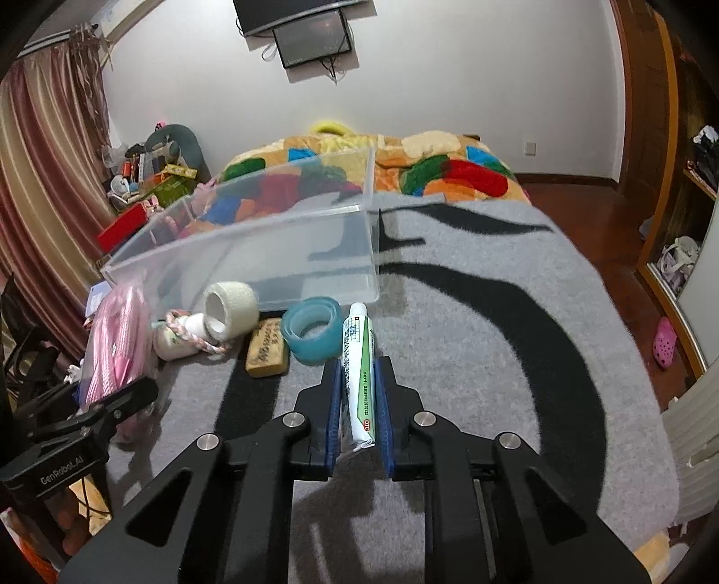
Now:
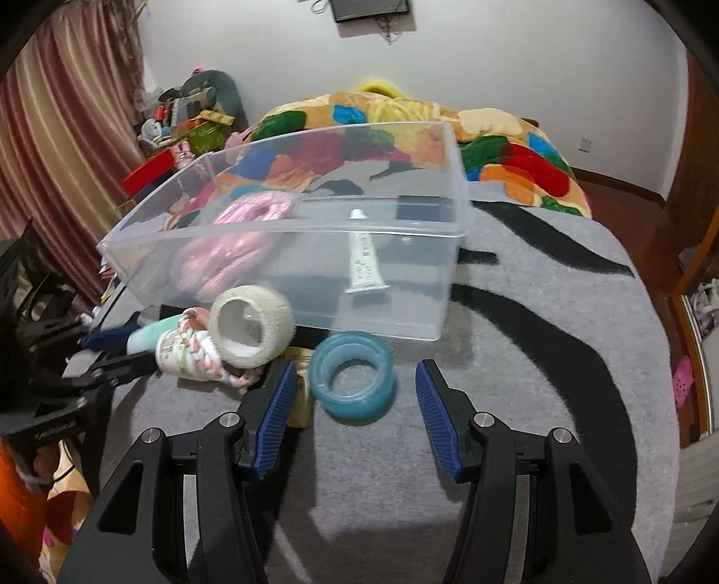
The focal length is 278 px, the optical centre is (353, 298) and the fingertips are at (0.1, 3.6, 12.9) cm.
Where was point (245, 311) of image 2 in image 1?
[221, 302]
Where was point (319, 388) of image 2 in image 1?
[290, 337]
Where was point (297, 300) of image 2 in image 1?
[260, 290]
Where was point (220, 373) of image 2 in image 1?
[205, 345]
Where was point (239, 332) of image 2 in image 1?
[219, 316]
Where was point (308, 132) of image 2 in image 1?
[266, 173]
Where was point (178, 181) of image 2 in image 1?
[151, 234]
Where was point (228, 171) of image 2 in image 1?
[199, 219]
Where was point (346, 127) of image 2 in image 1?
[299, 165]
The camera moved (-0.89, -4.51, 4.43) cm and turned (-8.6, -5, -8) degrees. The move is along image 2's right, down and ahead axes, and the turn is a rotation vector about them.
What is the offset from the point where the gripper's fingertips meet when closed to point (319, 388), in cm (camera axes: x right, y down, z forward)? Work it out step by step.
Match in image 1: (290, 337)
Lens distortion: small
With the camera's turn undone = (290, 337) rotated by (8.6, 5, 8) degrees = (314, 288)
Disparity in y = 288 - 388 = -100 px
Pixels from centre = 288 - 298 = -10 px
Depth = (focal length · move down - pixels from centre · move ahead) / disparity = (278 · (-4.51) - (-10) · 4.43) / (-100) = (-1253.78 - (-44.3)) / (-100) = -1209.48 / (-100) = 12.1 cm
Right of the camera ≈ -1.5 cm
Down from the camera ≈ 4.1 cm
From the fingertips = (right, down, depth) - fingertips = (-1.5, 4.1, 12.1) - (0.1, 3.6, 12.9) = (-1.6, 0.5, -0.8) cm
Between the fingers? yes
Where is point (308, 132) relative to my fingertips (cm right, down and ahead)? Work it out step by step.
Match in image 1: (266, 173)
Lens distortion: too large to triangulate
Depth ≈ 20.9 cm
Right of the camera ≈ -3.9 cm
Down from the camera ≈ -14.5 cm
From the fingertips = (right, down, depth) - fingertips = (-3.9, -14.5, 20.9) - (0.1, 3.6, 12.9) = (-4.0, -18.1, 8.0) cm
Between the fingers? no
